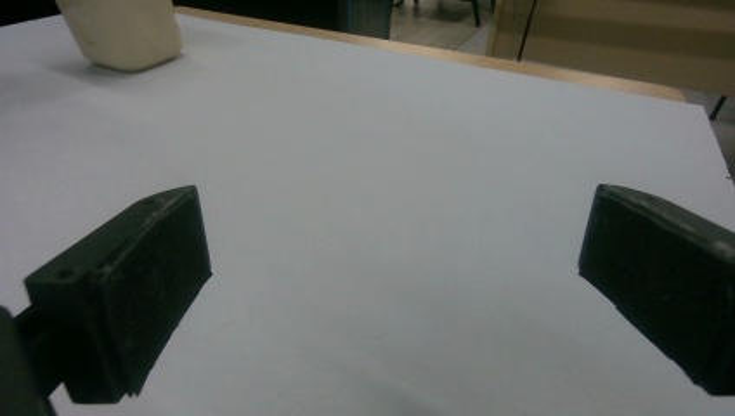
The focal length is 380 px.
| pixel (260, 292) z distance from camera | 0.176 metres |
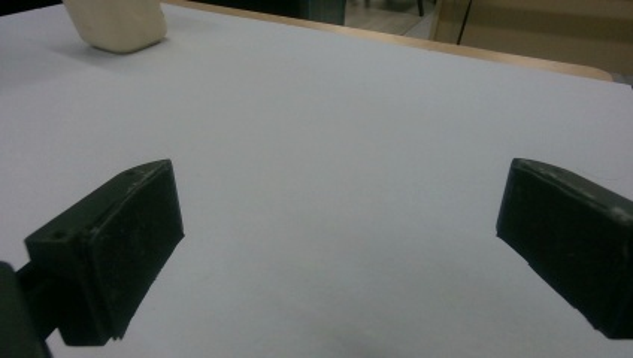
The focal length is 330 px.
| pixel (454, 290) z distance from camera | 0.151 metres |
